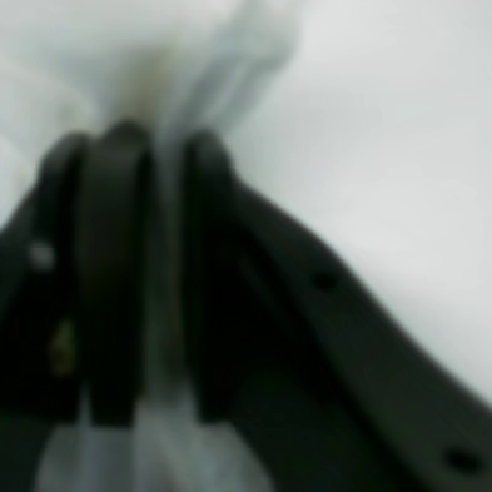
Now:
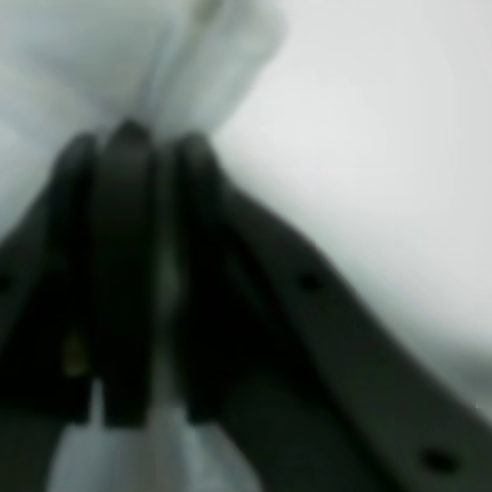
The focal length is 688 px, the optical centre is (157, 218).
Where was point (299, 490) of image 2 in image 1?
on the gripper
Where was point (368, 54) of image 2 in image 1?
[481, 93]
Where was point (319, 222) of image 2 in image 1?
[419, 301]
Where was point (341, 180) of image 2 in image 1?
[446, 249]
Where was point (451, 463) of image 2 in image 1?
on the gripper
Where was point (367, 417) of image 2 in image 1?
on the gripper
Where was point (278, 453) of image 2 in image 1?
on the gripper
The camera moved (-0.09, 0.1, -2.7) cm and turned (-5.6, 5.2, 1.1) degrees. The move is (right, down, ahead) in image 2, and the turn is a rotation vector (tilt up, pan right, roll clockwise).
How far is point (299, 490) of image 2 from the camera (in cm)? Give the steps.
Same point in image 1: it moves with the camera, so can't triangulate
Depth by eye ≈ 7.8 cm
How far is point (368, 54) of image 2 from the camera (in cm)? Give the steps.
Same point in image 1: (481, 93)
Lens distortion: small
Without the rotation = (481, 93) rotated by (5.6, -5.2, -1.1) degrees = (411, 23)
Shift in x = 411 - 368 = 43 px
Pixels from centre = 411 - 157 = 254 px
Depth = (focal length × move right - pixels from centre × move ahead) / shift = (688 × (-0.09) - 254 × (-2.7)) / 43 = (-61.92 - (-685.8)) / 43 = 623.88 / 43 = 14.5 cm
